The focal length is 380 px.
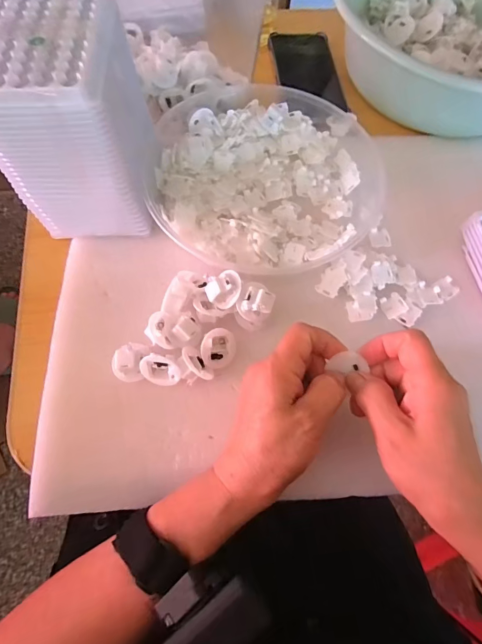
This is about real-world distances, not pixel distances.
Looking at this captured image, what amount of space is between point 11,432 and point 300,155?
37.7cm

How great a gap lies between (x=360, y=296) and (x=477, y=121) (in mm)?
281

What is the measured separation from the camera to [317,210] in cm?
38.7

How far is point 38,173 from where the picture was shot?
0.312m

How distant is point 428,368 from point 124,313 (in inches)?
9.56

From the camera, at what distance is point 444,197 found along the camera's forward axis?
411 mm

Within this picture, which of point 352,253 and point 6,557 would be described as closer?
point 352,253

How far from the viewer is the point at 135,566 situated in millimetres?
225

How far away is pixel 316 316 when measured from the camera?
1.132 ft

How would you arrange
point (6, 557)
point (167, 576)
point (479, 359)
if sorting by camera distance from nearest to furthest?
point (167, 576)
point (479, 359)
point (6, 557)

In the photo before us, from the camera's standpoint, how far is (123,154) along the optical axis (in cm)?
29.4

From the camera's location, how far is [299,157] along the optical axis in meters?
0.409

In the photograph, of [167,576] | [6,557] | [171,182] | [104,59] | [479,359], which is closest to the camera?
[167,576]

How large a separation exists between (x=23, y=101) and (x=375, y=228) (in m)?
0.309

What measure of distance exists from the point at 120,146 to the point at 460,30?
458 millimetres

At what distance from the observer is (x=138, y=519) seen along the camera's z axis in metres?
0.241

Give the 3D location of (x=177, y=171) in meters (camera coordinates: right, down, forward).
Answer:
(-0.066, -0.155, 0.393)

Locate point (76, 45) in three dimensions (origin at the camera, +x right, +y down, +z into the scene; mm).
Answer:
(-113, -189, 261)

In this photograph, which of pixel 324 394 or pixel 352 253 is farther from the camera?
pixel 352 253

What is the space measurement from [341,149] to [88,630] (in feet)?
1.477

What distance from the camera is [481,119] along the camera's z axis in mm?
434

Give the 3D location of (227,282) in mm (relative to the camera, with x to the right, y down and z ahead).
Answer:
(-11, -32, 311)

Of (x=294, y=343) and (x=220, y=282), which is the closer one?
(x=294, y=343)
